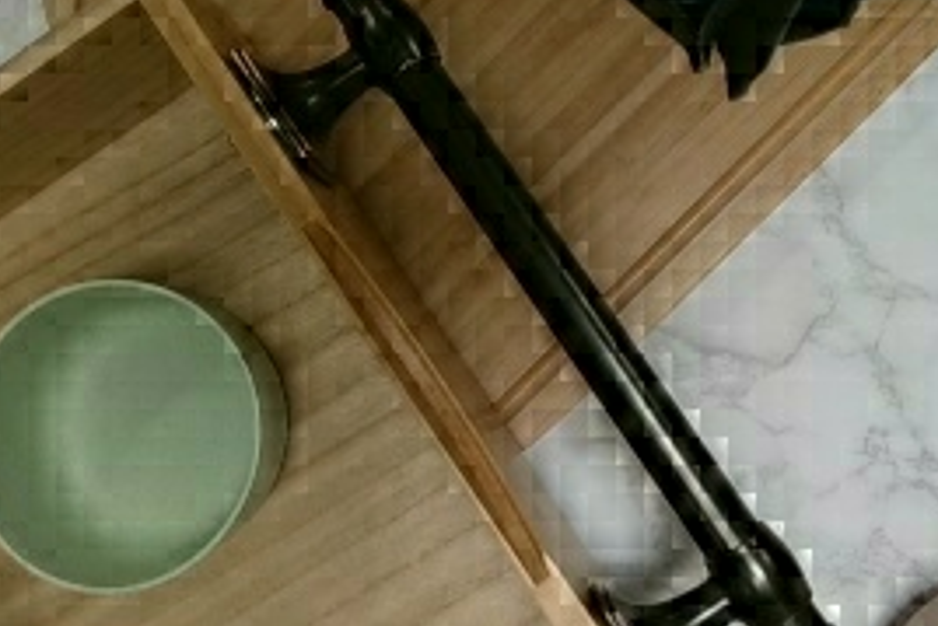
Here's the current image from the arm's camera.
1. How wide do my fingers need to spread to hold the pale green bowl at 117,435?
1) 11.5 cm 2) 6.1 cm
1
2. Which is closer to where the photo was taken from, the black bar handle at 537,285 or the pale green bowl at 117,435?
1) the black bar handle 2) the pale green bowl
1
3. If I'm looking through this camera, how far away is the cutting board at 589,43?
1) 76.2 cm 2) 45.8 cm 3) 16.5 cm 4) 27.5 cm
2
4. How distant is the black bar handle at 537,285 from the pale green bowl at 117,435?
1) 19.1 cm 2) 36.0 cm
1
